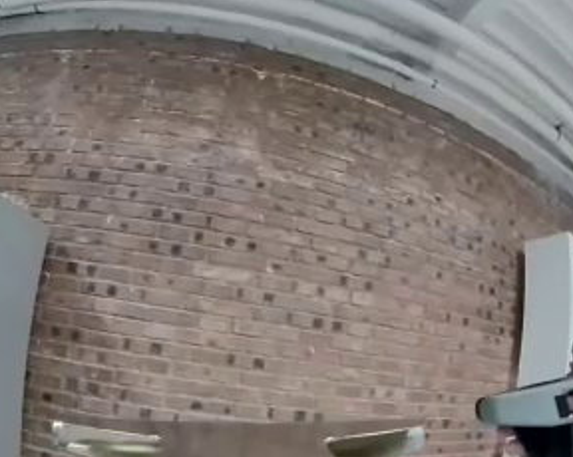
What's the distance between the surface at column 273, row 348 and the surface at column 211, row 161? Report lengths in mm. Leave out the unit. Answer: 740
how far away is the surface at column 283, row 54 from the camera in this shot
Report lengths in mm. Leave out the unit. Answer: 1451
Please compute the straight-line distance between the surface at column 283, row 54 and the surface at column 311, row 217. Report lengths in mm. Leave out the unit. Answer: 840
Guess how far the surface at column 516, row 279 is from the lens. Report lengths in mm. Leave out the unit. Answer: 1480
